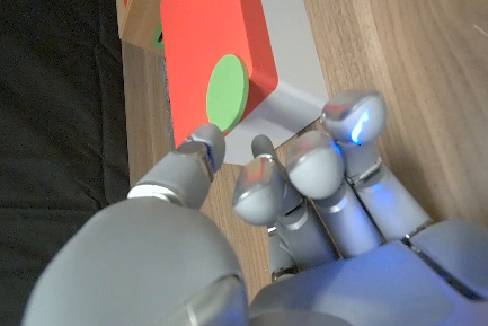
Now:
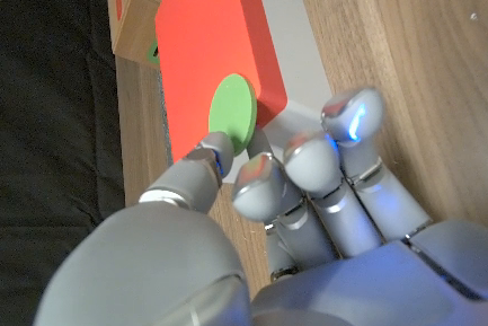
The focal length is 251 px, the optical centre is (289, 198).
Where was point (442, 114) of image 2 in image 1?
[420, 78]
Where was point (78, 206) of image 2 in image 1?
[84, 191]
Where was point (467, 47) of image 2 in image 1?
[442, 16]
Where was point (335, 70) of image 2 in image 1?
[326, 46]
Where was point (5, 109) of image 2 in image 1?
[15, 96]
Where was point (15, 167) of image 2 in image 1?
[24, 151]
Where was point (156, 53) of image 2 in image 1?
[160, 39]
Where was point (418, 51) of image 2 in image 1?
[400, 22]
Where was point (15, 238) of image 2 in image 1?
[22, 219]
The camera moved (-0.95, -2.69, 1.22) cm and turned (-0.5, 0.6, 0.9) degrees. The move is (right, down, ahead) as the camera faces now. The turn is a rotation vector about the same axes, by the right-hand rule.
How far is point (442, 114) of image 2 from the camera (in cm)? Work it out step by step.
Match in image 1: (420, 78)
Lens distortion: small, but non-square pixels can throw off triangulation
Depth ≈ 14.6 cm
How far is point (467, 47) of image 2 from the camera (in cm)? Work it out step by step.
Match in image 1: (442, 16)
Lens distortion: small, but non-square pixels can throw off triangulation
Depth ≈ 13.8 cm
